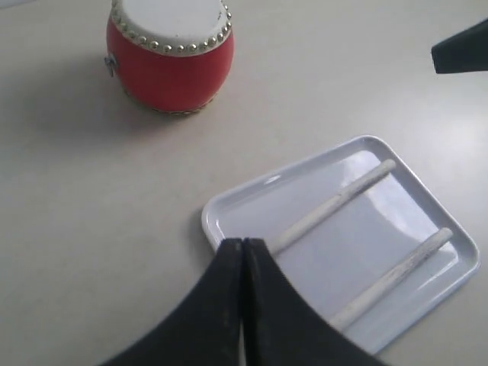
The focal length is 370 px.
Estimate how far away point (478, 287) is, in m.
0.393
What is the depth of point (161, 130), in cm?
43.3
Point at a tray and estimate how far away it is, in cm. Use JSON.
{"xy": [346, 253], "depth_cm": 38.6}
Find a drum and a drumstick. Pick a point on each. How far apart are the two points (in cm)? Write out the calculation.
Drum: at (170, 47), depth ≈ 35.9 cm
Drumstick: at (363, 303), depth ≈ 35.9 cm
Offset across the image ≈ 30.4 cm
Depth offset = 35.9 - 35.9 = 0.0 cm
Total distance = √(offset across the image² + depth offset²) = √(30.4² + 0.0²) = 30.4 cm
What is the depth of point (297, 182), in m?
0.423
